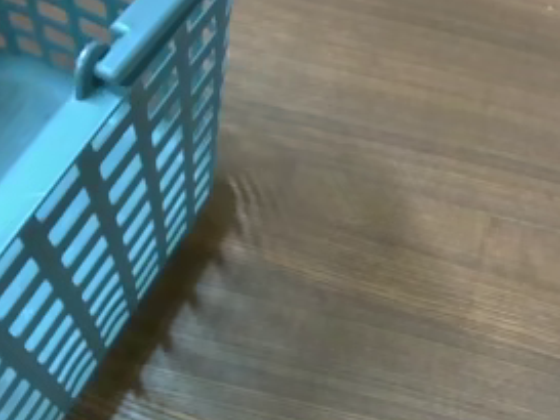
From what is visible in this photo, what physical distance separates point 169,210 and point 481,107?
317mm

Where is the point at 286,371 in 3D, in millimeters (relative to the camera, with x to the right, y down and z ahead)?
(5, 115, 464)

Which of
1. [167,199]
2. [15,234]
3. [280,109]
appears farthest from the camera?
[280,109]

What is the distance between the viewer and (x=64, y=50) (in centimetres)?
51.8

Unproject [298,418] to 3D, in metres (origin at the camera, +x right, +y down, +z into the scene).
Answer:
(0.013, 0.144, 0.448)

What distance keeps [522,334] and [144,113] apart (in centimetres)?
32.8

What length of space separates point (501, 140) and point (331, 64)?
0.165 m

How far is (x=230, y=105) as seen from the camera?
579mm

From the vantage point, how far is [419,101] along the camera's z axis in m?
0.586

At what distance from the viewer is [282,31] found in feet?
2.044

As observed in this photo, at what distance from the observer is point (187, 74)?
330 millimetres

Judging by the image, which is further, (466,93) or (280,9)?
(280,9)

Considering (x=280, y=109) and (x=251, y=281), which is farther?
(x=280, y=109)

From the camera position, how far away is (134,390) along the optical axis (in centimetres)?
45.7

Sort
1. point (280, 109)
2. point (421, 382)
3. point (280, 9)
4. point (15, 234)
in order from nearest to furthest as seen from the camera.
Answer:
point (15, 234)
point (421, 382)
point (280, 109)
point (280, 9)

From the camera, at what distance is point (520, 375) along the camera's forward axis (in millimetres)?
464

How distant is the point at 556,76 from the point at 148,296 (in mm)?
413

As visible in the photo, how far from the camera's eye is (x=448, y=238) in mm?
519

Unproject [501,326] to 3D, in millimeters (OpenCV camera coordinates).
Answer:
(166, 88, 483)

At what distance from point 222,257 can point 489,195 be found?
22.3 centimetres

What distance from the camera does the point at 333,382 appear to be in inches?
18.16

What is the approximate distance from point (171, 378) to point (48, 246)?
0.704 feet
